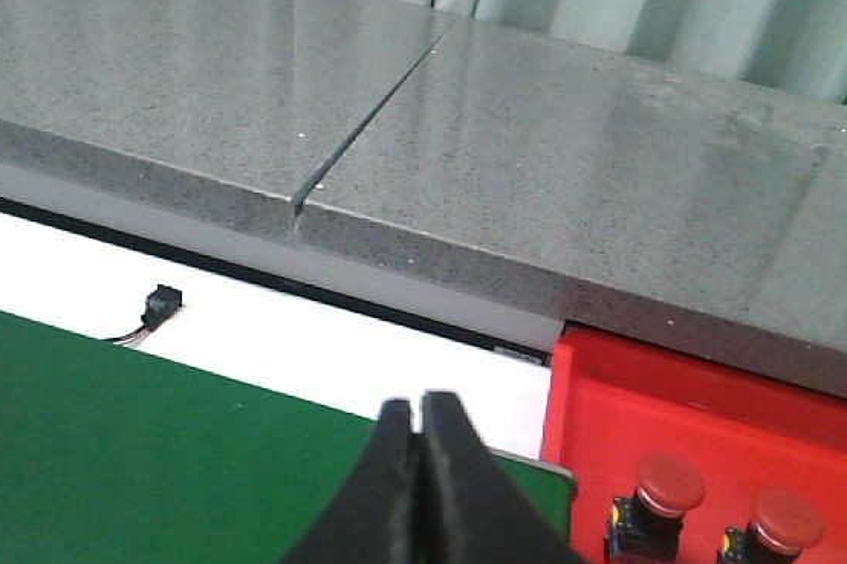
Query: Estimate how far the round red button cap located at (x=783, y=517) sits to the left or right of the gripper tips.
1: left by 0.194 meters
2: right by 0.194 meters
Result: 2
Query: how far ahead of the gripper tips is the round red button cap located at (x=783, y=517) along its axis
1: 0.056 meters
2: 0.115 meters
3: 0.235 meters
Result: 3
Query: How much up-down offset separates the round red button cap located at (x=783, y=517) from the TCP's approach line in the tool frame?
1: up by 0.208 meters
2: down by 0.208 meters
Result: 2
